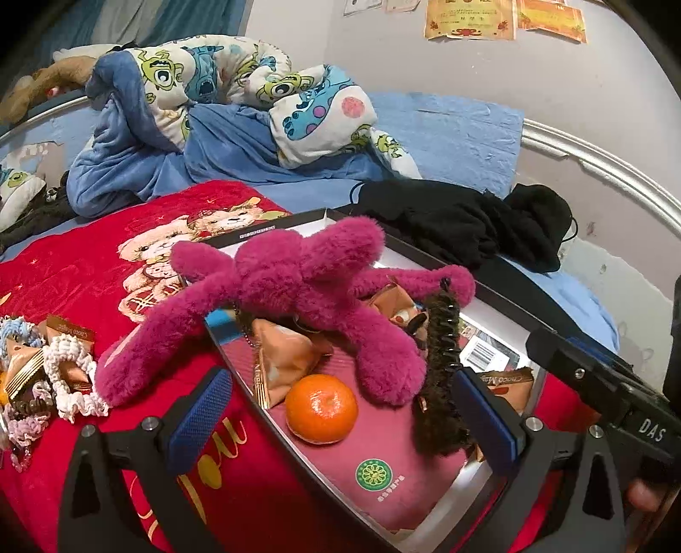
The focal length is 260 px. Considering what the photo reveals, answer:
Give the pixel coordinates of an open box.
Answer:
[502,293]

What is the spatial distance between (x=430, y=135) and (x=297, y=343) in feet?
3.019

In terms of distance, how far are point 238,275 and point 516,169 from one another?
0.815 meters

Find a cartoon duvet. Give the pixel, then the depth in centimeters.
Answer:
(221, 85), 70.7 centimeters

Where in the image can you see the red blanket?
(85, 264)

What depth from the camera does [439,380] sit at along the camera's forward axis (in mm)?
139

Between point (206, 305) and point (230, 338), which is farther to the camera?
point (230, 338)

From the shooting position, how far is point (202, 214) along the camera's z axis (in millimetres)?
412

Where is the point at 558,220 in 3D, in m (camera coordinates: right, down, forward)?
(0.484, -0.157, 0.411)

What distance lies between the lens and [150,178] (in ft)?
1.751

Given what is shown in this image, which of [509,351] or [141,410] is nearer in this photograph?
[141,410]

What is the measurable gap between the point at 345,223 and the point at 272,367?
9.1 cm

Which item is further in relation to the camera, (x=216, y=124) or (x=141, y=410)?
(x=216, y=124)

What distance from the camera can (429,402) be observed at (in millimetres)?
133

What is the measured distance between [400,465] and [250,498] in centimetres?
8.3

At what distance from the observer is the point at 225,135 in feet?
2.113

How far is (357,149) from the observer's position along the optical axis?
0.823 m

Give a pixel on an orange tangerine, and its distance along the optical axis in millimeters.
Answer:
(321,408), 120 millimeters

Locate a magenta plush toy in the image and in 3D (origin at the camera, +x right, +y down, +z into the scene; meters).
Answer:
(294, 289), at (-0.028, 0.000, 0.156)

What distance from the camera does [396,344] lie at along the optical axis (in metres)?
0.155

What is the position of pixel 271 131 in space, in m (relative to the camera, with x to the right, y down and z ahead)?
(-0.223, -0.512, 0.702)

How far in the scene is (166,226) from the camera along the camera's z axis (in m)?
0.365
